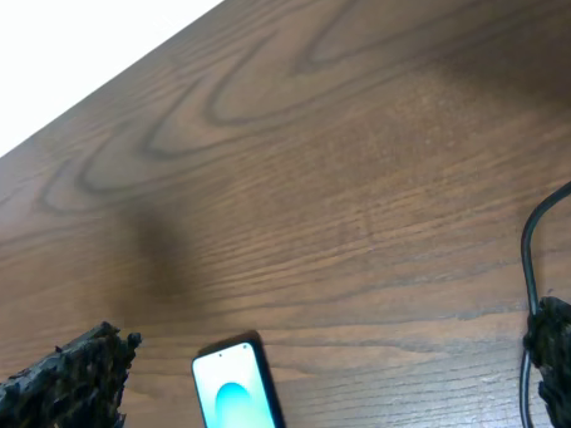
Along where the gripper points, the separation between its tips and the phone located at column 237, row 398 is 0.161 meters.
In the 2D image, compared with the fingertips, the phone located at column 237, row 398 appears lower.
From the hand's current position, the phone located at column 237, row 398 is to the left.
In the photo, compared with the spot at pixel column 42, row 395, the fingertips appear higher.
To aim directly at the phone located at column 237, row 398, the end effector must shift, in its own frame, down.
